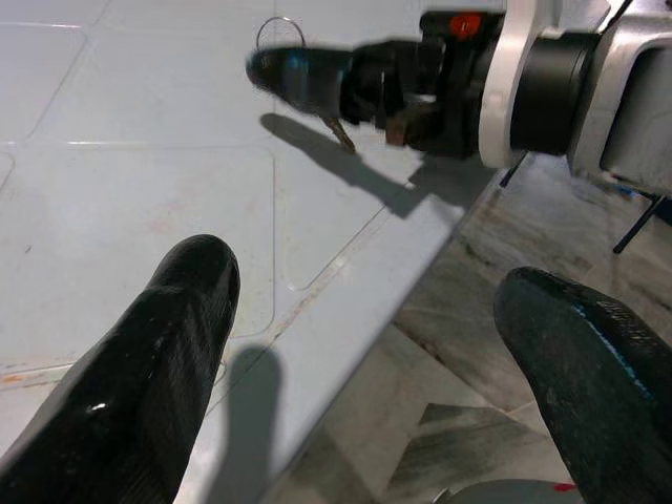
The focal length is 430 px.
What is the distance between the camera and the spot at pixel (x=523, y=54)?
As far as I can tell, the spot at pixel (x=523, y=54) is 0.156m from the camera.
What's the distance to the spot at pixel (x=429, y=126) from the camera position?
The spot at pixel (x=429, y=126) appears at a camera distance of 0.185m.
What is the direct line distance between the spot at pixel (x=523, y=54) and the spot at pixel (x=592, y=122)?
Going straight from the spot at pixel (x=523, y=54) to the spot at pixel (x=592, y=122) covers 0.036m.
